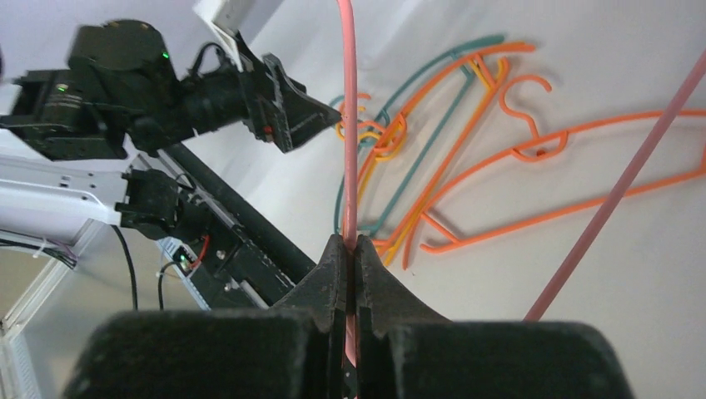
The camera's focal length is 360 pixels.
need distance pixel (x=628, y=56) to pixel (x=410, y=78)
I need it in inches.
=> Roughly 10.7 inches in a straight line.
the camera and pixel (x=410, y=78) less than 29 inches apart? Yes or no?
=> Yes
Is pixel (x=435, y=28) in excess of 10 inches from the lens? Yes or no?
=> Yes
So how far is pixel (x=686, y=269) from pixel (x=220, y=339) in inches?
=> The distance is about 17.4 inches.
Work out how far pixel (x=449, y=354) is from the camera's viewpoint. I need it in inches.
=> Pixel (x=449, y=354) sits about 1.2 inches away.
